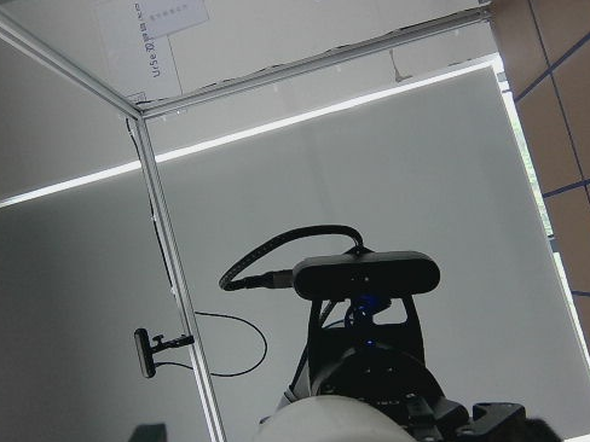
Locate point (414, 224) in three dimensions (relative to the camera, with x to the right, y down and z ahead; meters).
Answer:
(0.428, 0.011, 2.006)

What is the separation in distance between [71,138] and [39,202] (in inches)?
11.52

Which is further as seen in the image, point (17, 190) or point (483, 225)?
point (17, 190)

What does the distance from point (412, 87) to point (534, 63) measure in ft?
2.825

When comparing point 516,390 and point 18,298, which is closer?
point 516,390

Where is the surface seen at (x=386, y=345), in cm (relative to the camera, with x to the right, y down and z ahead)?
(5.3, 7.3, 32.5)

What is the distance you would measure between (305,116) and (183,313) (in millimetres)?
985

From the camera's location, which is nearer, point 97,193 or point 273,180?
point 273,180

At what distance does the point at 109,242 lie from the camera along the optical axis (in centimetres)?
222.6

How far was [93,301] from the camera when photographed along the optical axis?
2.223 meters

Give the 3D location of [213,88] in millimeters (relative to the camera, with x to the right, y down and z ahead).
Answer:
(-204, -331, 1405)

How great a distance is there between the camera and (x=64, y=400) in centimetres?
221.8

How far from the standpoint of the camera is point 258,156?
6.877 feet

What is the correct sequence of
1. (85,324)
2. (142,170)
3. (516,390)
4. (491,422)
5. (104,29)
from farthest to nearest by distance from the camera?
(104,29), (85,324), (516,390), (142,170), (491,422)

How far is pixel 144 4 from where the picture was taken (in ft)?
7.793

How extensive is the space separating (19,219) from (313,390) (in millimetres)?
2275

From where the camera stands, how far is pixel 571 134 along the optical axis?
111.2cm

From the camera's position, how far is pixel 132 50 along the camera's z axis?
237.2cm

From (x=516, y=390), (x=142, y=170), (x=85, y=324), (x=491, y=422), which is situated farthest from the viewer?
(x=85, y=324)

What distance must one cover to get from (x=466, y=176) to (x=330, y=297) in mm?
1761

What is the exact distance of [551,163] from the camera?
1248mm

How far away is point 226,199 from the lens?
2104mm

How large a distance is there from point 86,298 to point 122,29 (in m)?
1.137
